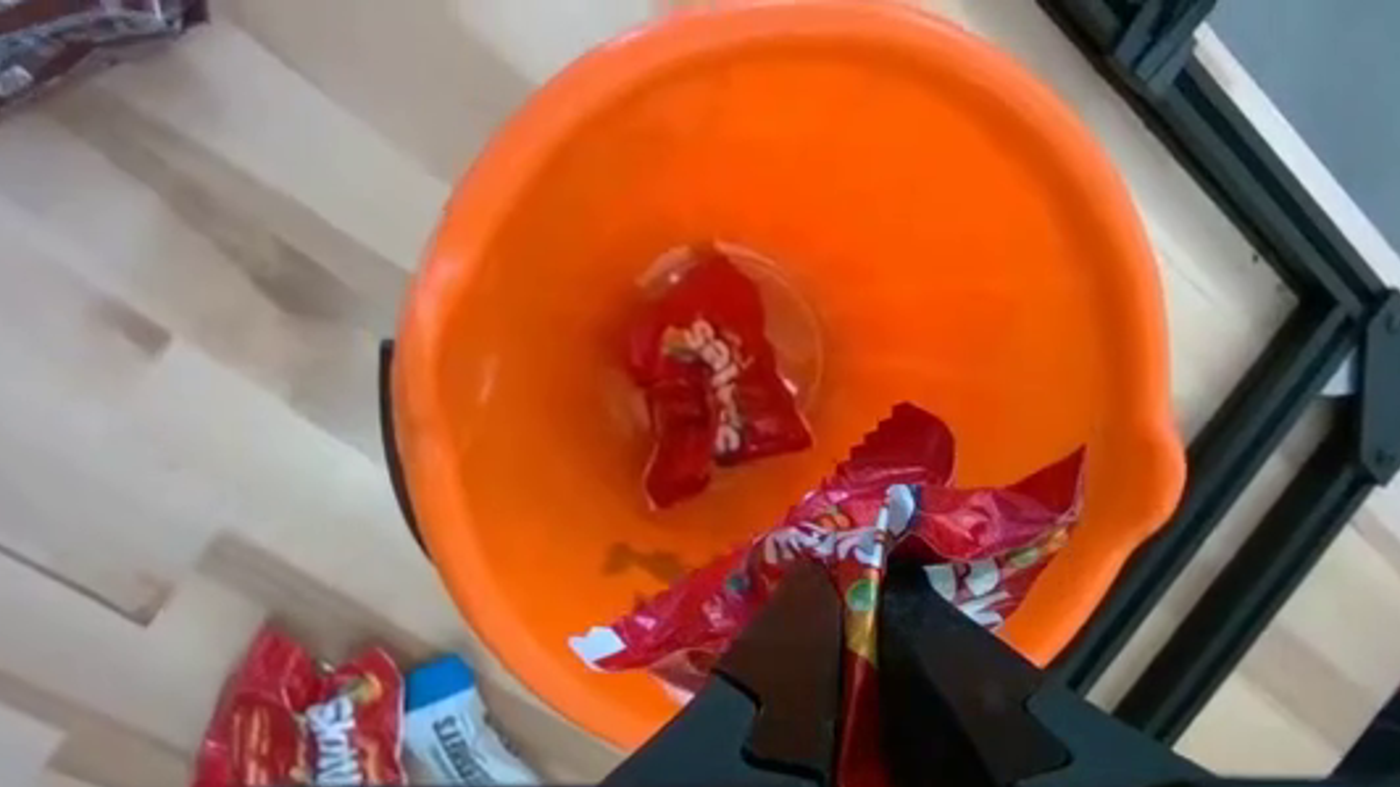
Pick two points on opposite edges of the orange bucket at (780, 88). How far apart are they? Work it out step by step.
True size ≈ 16.2 cm
Opposite edges: (395, 434), (1156, 278)
Size in the image = √((1156 − 395)² + (434 − 278)²) = 777 px
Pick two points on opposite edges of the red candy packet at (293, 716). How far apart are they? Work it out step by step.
True size ≈ 6.3 cm
Opposite edges: (212, 719), (401, 714)
Size in the image = √((401 − 212)² + (719 − 714)²) = 189 px
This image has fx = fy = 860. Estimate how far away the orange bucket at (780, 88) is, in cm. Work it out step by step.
Distance from the camera = focal length × true size ÷ size in the image = 860 × 16.2 ÷ 777 = 17.9 cm
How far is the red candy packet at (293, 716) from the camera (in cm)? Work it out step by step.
Distance from the camera = focal length × true size ÷ size in the image = 860 × 6.3 ÷ 189 = 28.7 cm
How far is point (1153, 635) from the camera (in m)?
0.374
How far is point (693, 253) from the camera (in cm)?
28.0
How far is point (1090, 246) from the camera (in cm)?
19.1
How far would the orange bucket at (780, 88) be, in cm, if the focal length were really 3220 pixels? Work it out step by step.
Distance from the camera = focal length × true size ÷ size in the image = 3220 × 16.2 ÷ 777 = 67.1 cm
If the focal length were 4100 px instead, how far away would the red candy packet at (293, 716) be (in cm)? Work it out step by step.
Distance from the camera = focal length × true size ÷ size in the image = 4100 × 6.3 ÷ 189 = 136.7 cm
